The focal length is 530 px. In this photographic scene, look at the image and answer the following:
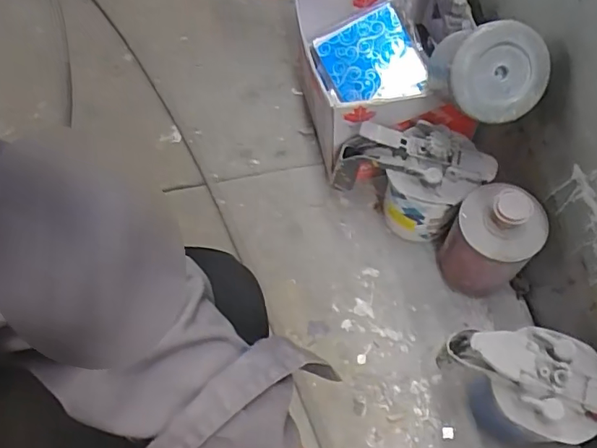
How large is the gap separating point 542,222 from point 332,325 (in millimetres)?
303

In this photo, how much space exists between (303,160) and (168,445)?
59.4cm

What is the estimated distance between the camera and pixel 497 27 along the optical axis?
0.51 meters

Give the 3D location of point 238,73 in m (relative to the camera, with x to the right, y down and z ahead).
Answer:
(-0.117, -0.292, 1.026)

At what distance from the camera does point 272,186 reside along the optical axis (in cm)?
83.5

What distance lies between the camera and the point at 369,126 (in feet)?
2.16

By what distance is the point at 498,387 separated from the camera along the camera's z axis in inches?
21.66

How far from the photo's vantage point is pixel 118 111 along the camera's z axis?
948mm

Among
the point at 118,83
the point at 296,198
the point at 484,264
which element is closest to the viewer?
the point at 484,264

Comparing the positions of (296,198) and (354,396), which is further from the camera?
(296,198)

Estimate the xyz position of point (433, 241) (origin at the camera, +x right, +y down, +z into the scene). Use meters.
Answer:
(0.196, 0.026, 0.767)

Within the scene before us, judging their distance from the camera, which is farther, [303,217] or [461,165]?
[303,217]

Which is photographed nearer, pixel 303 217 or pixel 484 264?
pixel 484 264

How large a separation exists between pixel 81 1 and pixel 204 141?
0.44 meters

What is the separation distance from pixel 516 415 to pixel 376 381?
195 millimetres

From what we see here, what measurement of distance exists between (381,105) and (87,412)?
49.7 centimetres

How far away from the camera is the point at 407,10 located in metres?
0.79

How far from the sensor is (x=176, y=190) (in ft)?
2.85

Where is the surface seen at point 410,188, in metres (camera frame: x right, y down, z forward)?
(0.140, -0.045, 0.661)

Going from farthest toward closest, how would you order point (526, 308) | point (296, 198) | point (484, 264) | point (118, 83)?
point (118, 83) > point (296, 198) > point (526, 308) > point (484, 264)

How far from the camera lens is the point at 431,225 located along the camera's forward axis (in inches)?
28.10

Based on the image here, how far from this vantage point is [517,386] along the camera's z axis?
0.53 m

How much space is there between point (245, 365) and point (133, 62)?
78.2cm
